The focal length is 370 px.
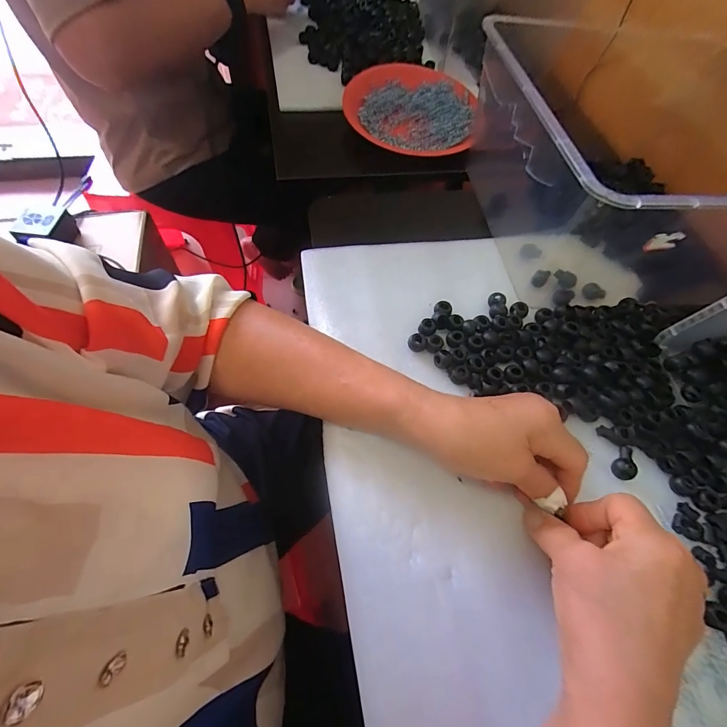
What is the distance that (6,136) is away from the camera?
1.47 m

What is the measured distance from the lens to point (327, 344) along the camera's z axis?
30.4 centimetres

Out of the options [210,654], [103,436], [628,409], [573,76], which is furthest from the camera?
[573,76]

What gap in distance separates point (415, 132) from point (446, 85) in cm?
9.5

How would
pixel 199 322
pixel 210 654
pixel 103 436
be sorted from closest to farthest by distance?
pixel 103 436 → pixel 210 654 → pixel 199 322

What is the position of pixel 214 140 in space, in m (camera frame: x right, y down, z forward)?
(-0.269, -0.404, 0.674)

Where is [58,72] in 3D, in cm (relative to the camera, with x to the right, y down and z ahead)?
(-47.6, -45.5, 58.3)

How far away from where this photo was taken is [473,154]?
0.48 metres

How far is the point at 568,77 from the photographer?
64.4 centimetres

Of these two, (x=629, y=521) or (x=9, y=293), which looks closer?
(x=9, y=293)

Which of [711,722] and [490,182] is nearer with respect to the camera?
[711,722]

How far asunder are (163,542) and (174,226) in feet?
2.69

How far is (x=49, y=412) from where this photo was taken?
0.18 m

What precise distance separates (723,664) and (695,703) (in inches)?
1.35

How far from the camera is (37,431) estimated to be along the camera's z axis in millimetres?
175

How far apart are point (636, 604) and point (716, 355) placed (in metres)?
0.27

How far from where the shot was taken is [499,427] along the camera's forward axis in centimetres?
24.8

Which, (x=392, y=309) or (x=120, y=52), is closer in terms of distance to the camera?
(x=392, y=309)

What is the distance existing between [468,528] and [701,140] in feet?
1.97

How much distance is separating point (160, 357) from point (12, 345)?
0.297ft

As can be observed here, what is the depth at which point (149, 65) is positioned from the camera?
0.54 metres

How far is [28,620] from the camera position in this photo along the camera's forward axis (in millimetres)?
154

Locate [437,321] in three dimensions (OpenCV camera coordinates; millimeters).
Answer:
(71, -41, 358)
